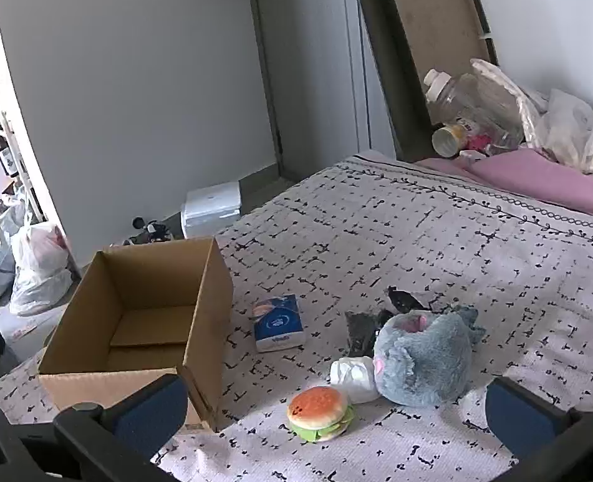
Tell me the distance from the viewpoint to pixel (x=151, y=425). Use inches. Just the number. 4.1
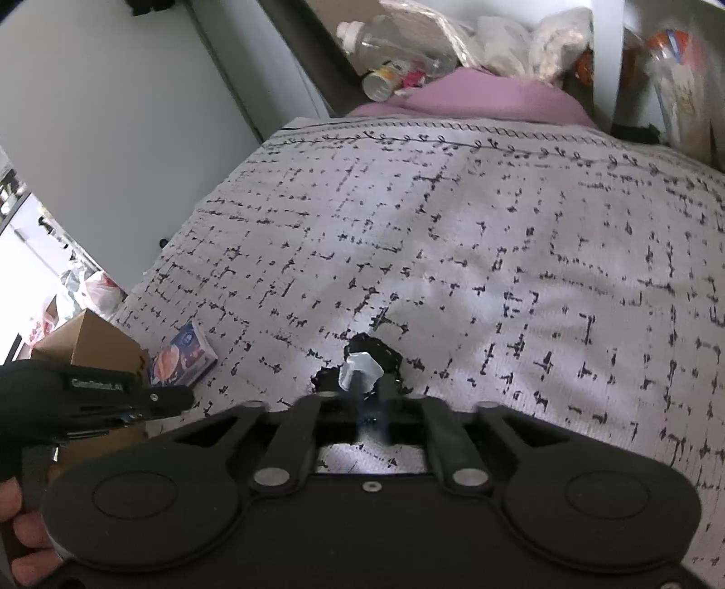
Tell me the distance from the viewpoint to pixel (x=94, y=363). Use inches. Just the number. 8.5
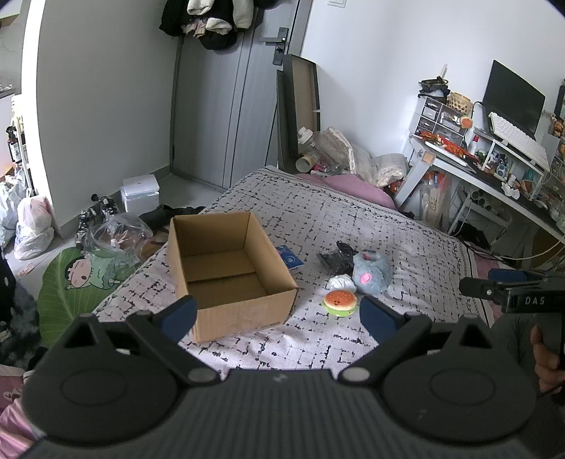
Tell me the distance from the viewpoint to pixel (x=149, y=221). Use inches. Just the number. 46.8
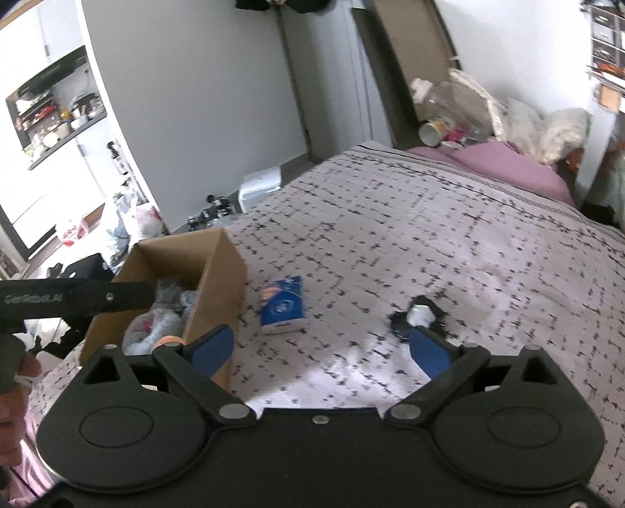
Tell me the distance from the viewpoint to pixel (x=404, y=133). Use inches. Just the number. 26.3
